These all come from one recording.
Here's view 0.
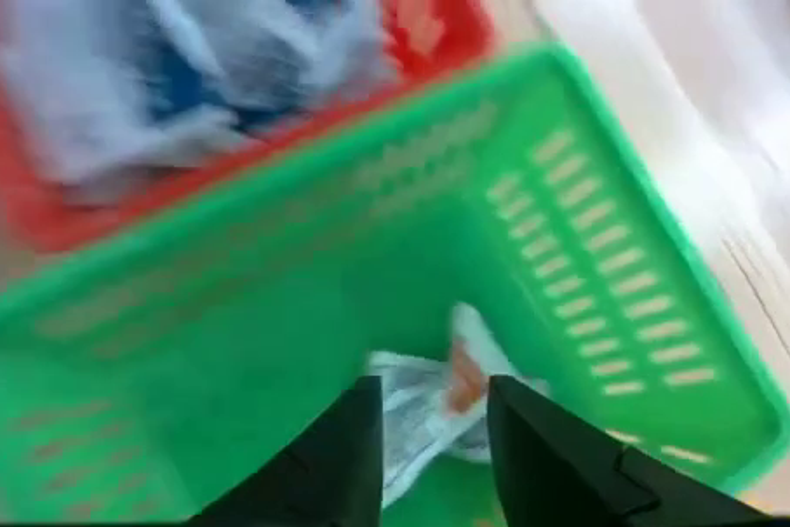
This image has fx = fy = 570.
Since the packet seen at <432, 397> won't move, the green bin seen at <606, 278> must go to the left in the image to meet it.
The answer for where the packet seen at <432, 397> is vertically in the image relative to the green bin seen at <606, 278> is down.
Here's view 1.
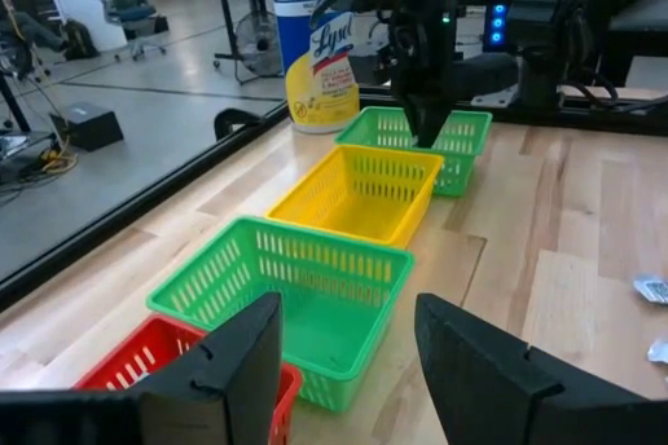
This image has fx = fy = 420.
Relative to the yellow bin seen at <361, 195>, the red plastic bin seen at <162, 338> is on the left in the image.
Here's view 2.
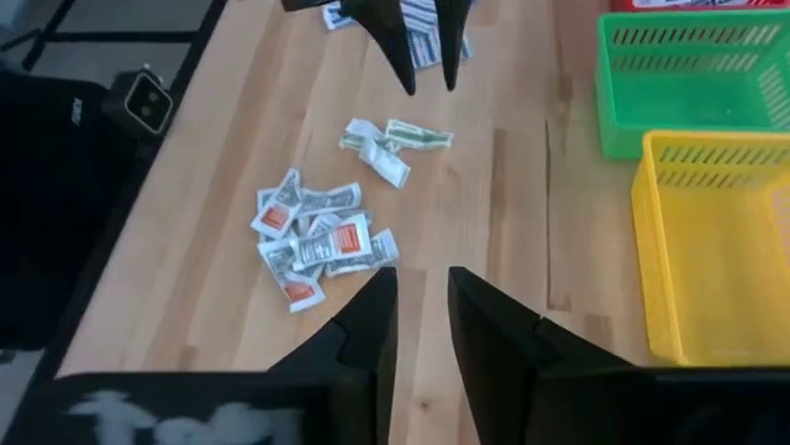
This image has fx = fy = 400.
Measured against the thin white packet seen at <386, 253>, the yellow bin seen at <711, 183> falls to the right in the image.
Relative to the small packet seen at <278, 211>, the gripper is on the right.
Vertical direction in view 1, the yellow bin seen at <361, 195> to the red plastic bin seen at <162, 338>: down.
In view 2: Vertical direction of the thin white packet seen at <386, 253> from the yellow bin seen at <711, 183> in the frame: down
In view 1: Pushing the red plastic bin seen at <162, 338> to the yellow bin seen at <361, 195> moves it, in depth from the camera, farther
